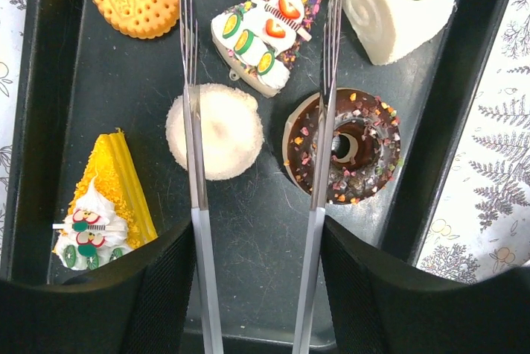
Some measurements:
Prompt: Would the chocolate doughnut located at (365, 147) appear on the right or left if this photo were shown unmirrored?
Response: right

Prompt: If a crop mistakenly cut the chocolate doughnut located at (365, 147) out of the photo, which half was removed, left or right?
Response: right

